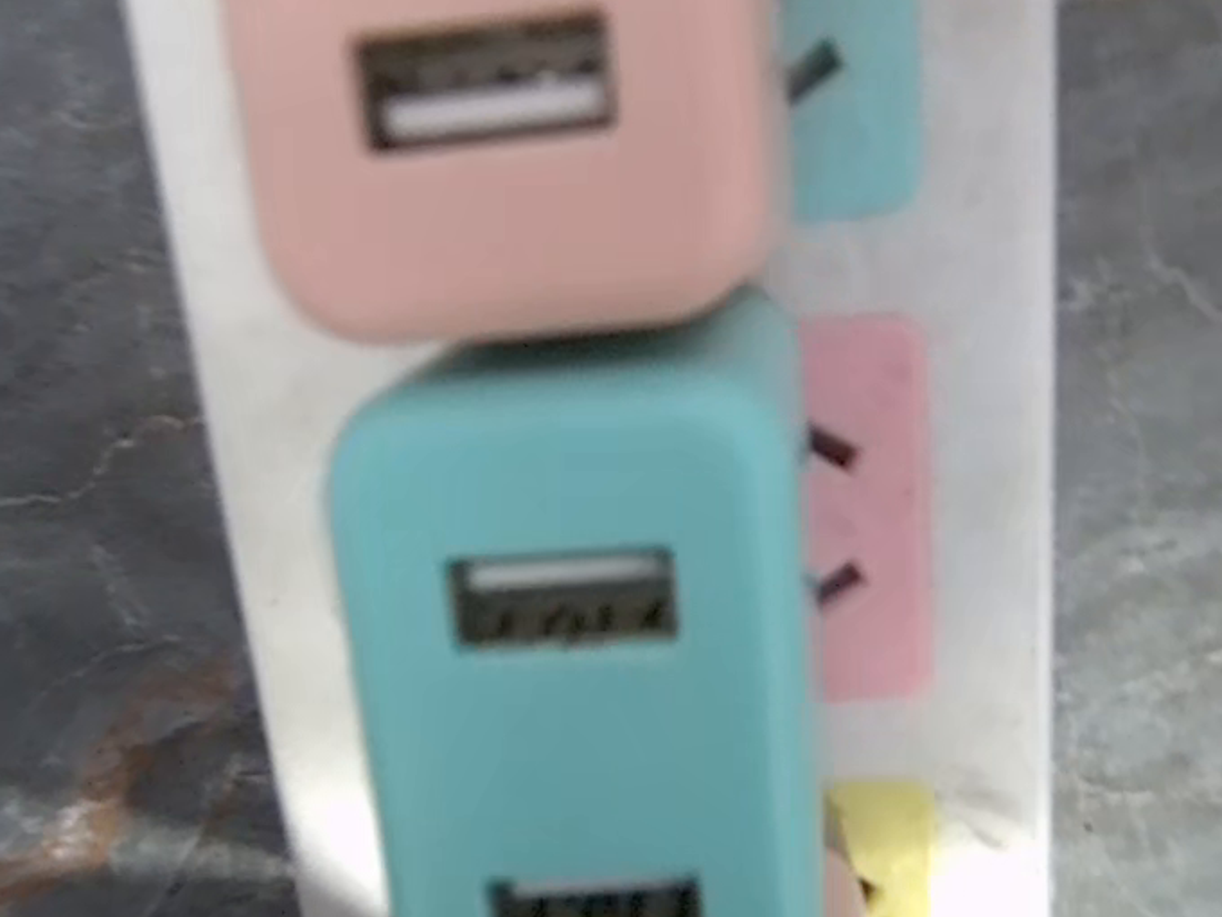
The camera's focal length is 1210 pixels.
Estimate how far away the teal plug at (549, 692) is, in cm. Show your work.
Real size ≈ 2.6 cm
Opposite edges: (361, 702), (813, 679)
Apparent size = √((813 - 361)² + (702 - 679)²) = 453 px
Distance from the camera = focal length × real size / apparent size = 1210 × 2.6 / 453 = 6.9 cm
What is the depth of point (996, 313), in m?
0.13
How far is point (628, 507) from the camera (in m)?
0.07
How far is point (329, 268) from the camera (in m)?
0.07
